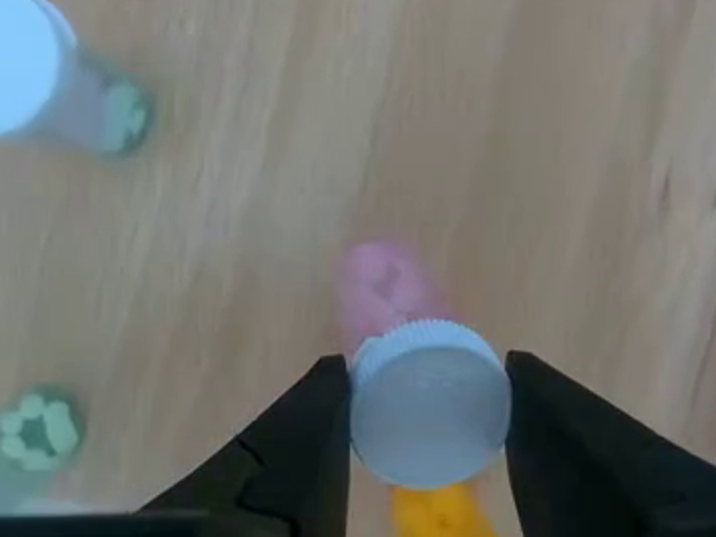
- Quick check: width of the white cap seen at (x=427, y=375) in cm? Roughly is fine. Digits only.
= 2
- Depth reading at the white cap seen at (x=427, y=375) in cm? Roughly is fine. Digits only.
= 9
